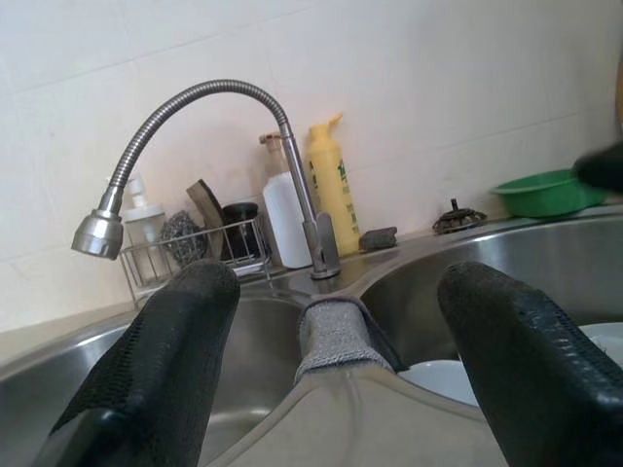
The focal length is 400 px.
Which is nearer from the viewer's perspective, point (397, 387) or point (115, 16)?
point (397, 387)

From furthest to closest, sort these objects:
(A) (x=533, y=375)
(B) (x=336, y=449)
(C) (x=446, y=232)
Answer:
1. (C) (x=446, y=232)
2. (B) (x=336, y=449)
3. (A) (x=533, y=375)

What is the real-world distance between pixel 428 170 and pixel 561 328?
0.554 m

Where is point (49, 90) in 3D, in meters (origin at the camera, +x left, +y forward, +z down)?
(0.393, 0.589, -0.210)

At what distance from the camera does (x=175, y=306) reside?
0.073m

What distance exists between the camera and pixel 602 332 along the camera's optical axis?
44.8cm

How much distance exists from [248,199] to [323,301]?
0.258 metres

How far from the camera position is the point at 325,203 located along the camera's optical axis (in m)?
0.562

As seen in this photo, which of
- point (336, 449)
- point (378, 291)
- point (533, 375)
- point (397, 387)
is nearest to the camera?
point (533, 375)

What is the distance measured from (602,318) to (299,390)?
399 mm

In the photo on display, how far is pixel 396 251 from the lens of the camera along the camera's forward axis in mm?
537

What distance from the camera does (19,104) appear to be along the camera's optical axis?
1.944 ft

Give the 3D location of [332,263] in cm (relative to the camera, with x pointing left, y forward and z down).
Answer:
(-2.3, 48.6, 3.8)

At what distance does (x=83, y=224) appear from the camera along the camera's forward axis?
14.36 inches

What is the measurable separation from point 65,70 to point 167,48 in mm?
157

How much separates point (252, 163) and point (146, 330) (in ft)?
1.792

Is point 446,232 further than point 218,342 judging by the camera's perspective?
Yes

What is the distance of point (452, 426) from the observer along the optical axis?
18.0 cm

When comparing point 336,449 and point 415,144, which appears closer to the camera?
point 336,449

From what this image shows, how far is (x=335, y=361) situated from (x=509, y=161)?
1.510 ft

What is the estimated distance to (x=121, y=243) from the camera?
1.243 ft

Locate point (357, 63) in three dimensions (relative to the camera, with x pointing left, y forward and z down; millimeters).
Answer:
(-64, 571, -243)

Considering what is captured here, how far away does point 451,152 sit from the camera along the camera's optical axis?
0.586m
